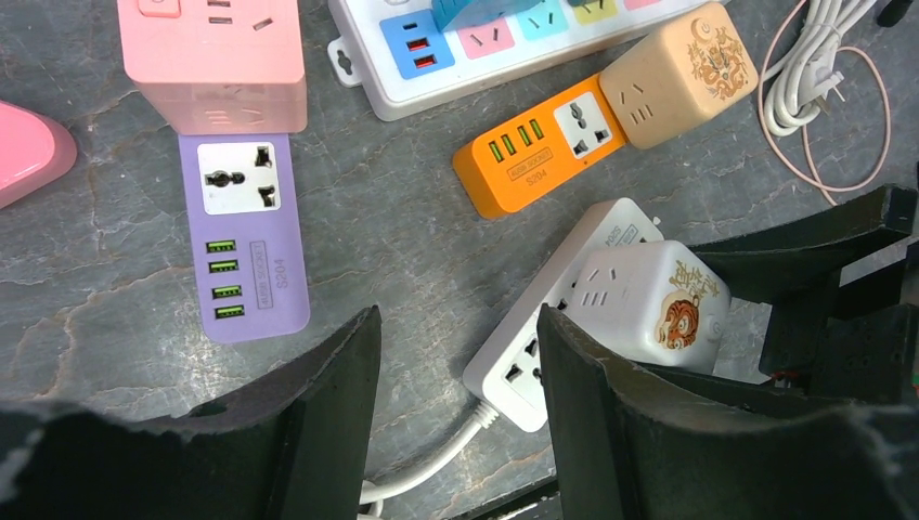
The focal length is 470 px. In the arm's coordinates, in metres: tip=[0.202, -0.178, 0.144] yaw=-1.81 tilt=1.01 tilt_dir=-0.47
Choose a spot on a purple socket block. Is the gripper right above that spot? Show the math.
Purple socket block: pixel (244, 233)
Where the gripper would land: (383, 312)
Offset right in the picture ≈ -0.073 m
Offset up in the picture ≈ 0.039 m
Picture right, in the arm's axes = (cos(yaw), sin(yaw)) = (cos(-1.81), sin(-1.81)) = (-0.237, -0.972)
Picture up, in the arm's axes = (-sin(yaw), cos(yaw)) = (0.972, -0.237)
Move = offset right × picture right + offset up × picture up = -0.073 × (-0.237, -0.972) + 0.039 × (0.972, -0.237) = (0.055, 0.062) m
Goal = tip + move = (0.202, -0.178) + (0.055, 0.062) = (0.257, -0.116) m
Length of the move = √(0.055² + 0.062²) = 0.083 m
Lined up (within 0.02 m)? 0.083 ≥ 0.02, so no
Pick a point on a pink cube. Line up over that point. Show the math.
Pink cube: pixel (211, 49)
Where the gripper would land: (383, 312)
Offset right in the picture ≈ -0.080 m
Offset up in the picture ≈ 0.096 m
Picture right, in the arm's axes = (cos(yaw), sin(yaw)) = (cos(-1.81), sin(-1.81)) = (-0.237, -0.972)
Picture up, in the arm's axes = (-sin(yaw), cos(yaw)) = (0.972, -0.237)
Move = offset right × picture right + offset up × picture up = -0.080 × (-0.237, -0.972) + 0.096 × (0.972, -0.237) = (0.112, 0.055) m
Goal = tip + move = (0.202, -0.178) + (0.112, 0.055) = (0.314, -0.123) m
Length of the move = √(0.112² + 0.055²) = 0.125 m
Already lined up (within 0.02 m)? 0.125 ≥ 0.02, so no
